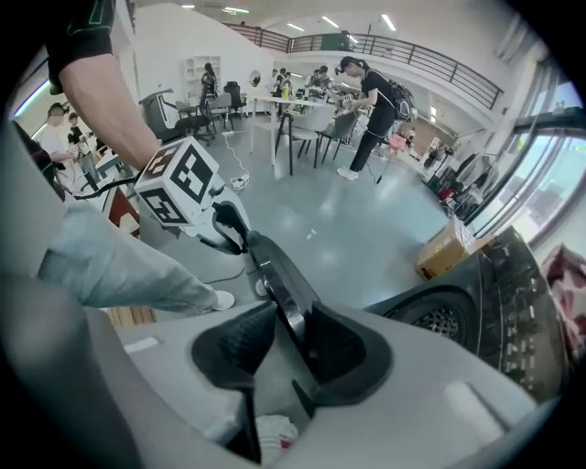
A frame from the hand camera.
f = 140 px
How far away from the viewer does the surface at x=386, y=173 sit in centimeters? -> 227.1 cm
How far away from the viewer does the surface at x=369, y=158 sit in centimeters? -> 257.5 cm
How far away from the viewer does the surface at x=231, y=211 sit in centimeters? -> 24.3 cm
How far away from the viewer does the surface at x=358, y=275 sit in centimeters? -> 92.1 cm
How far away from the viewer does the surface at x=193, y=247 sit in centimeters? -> 85.6 cm
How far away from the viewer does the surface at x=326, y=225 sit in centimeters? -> 115.7 cm
